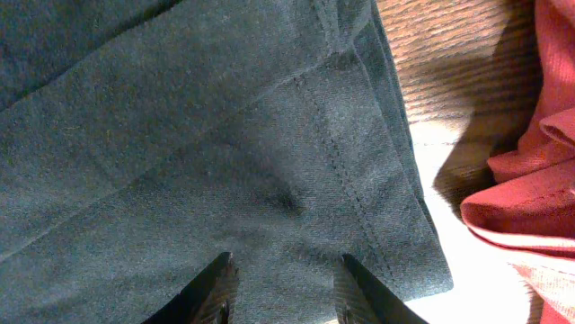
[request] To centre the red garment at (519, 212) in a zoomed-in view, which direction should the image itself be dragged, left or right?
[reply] Left
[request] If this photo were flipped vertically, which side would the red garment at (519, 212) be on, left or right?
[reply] Right
